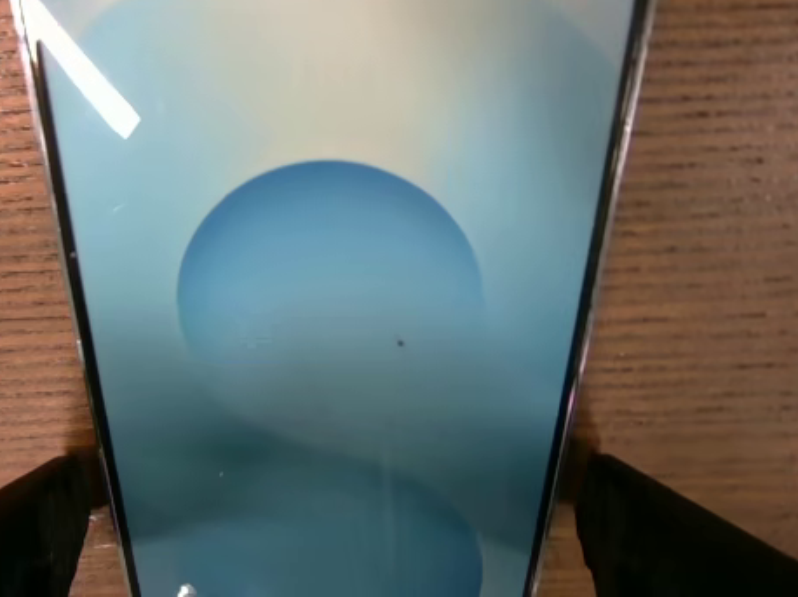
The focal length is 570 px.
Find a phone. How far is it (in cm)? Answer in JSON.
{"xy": [333, 134], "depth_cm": 7.6}
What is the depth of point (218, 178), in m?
0.078
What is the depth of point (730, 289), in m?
0.086
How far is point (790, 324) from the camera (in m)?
0.089
